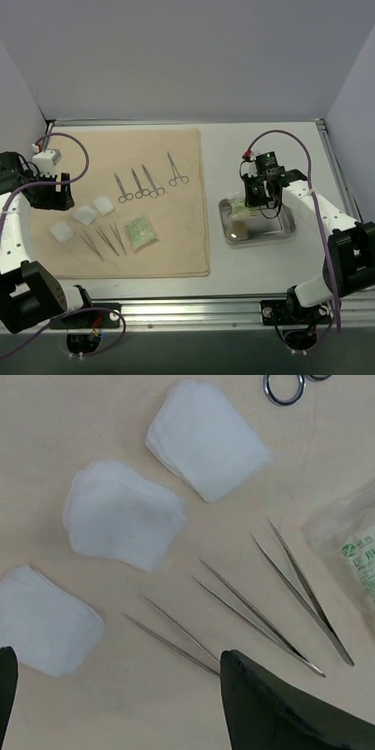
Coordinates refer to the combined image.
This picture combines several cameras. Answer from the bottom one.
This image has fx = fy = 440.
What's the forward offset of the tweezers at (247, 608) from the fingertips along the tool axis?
11.9 centimetres

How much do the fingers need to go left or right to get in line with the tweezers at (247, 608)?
8.6 centimetres right

